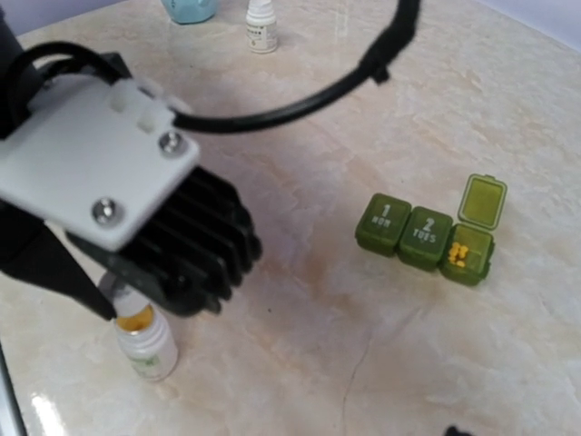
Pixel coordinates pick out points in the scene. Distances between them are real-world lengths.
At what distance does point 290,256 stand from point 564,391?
194mm

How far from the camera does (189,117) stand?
121 mm

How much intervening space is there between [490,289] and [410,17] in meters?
0.228

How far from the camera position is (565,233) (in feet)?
1.067

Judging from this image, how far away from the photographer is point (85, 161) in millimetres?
115

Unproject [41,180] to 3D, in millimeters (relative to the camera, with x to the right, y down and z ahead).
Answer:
(-63, -10, 111)

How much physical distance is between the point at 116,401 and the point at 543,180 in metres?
0.366

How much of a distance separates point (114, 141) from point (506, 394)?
0.247 meters

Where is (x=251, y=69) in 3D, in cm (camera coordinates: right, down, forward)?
(-3.8, -15.9, 48.3)

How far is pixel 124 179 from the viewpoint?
0.112 metres

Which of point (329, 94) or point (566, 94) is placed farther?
point (566, 94)

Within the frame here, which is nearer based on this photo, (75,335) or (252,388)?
(252,388)

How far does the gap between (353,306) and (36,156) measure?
21.6 cm

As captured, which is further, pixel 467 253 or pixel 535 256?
pixel 535 256

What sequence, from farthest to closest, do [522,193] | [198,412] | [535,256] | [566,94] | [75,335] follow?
[566,94]
[522,193]
[535,256]
[75,335]
[198,412]

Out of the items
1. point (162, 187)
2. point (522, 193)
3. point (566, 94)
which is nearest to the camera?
point (162, 187)

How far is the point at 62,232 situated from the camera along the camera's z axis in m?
0.331

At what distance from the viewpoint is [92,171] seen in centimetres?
11.3

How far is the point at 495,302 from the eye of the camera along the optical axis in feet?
0.939

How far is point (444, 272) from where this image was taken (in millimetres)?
293

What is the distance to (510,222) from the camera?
334 millimetres

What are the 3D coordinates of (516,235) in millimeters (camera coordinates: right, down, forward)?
(173, 13, 325)

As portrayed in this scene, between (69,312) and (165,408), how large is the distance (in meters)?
0.095
